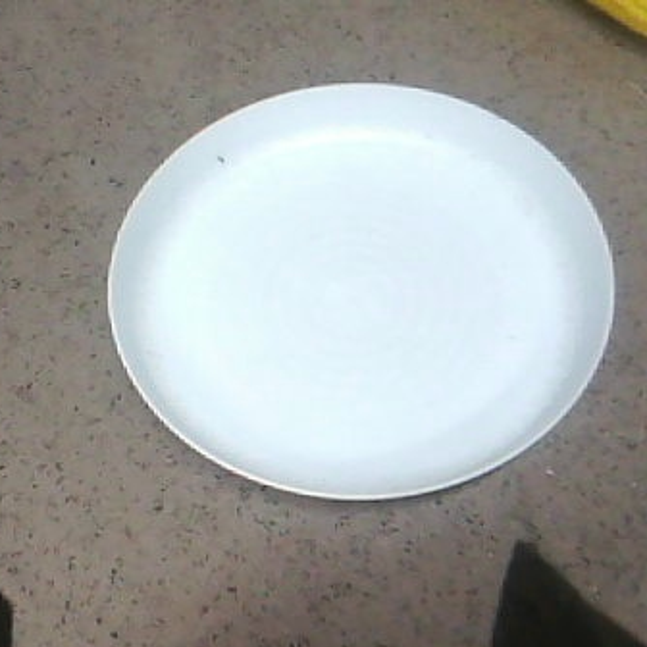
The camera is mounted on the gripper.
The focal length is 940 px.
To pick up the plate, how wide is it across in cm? 18.2cm
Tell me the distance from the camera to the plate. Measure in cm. 36.5cm
